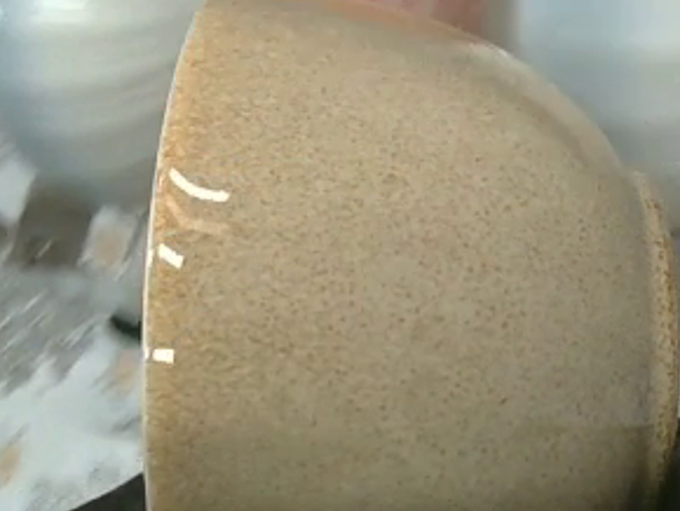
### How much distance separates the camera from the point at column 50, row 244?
Approximately 32 centimetres.

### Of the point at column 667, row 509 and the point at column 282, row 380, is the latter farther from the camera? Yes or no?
no

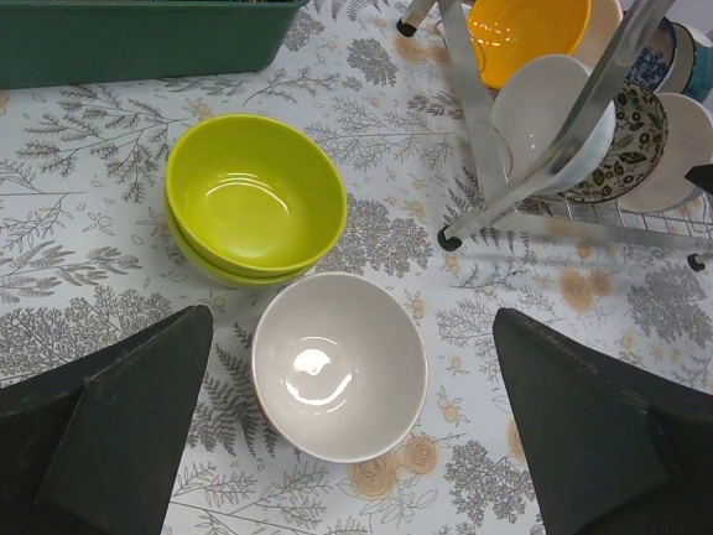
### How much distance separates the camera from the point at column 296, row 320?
Approximately 35 centimetres.

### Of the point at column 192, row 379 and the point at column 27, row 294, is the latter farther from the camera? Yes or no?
yes

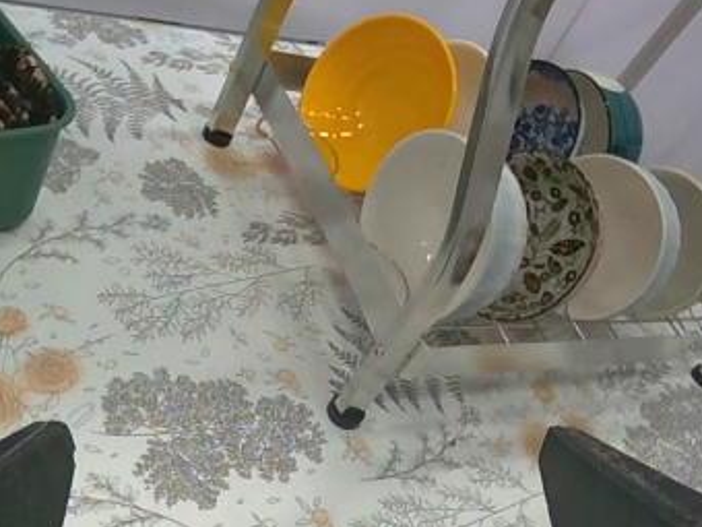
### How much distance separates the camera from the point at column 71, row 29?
Approximately 66 centimetres.

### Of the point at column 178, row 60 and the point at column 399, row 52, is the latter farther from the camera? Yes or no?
no

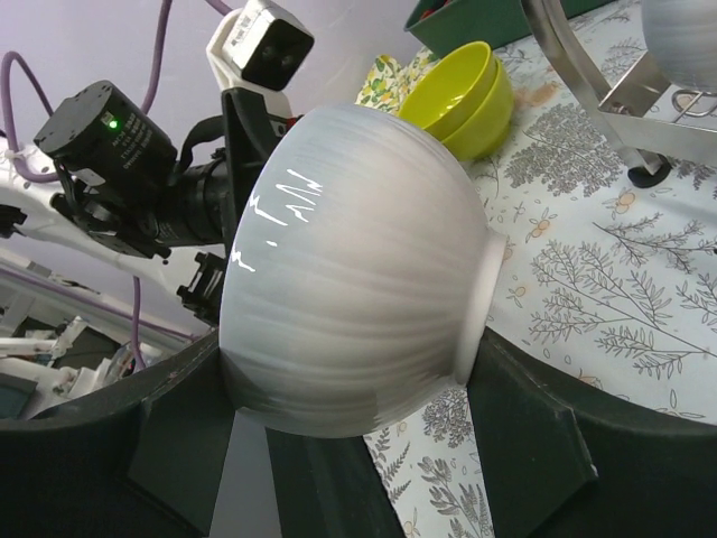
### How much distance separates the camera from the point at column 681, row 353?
Approximately 22 centimetres.

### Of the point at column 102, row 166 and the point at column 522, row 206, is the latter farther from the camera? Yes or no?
yes

